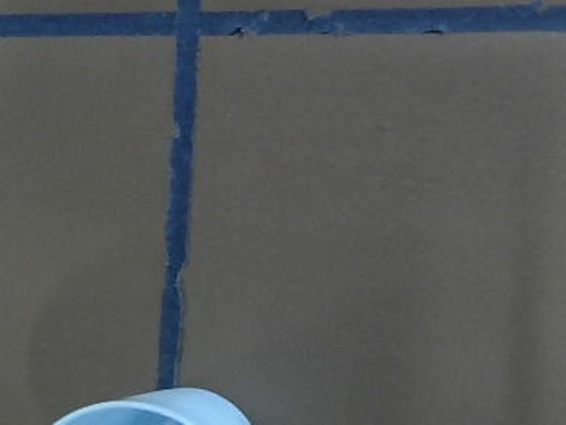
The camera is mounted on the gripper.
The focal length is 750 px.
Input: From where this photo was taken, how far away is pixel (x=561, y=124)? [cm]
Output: 28.6
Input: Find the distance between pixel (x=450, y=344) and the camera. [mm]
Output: 287
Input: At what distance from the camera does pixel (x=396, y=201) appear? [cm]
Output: 29.2
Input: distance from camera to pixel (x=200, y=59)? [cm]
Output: 30.3
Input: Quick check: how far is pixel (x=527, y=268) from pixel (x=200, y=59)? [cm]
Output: 14.9
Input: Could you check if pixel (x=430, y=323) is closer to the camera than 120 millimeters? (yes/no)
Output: No.
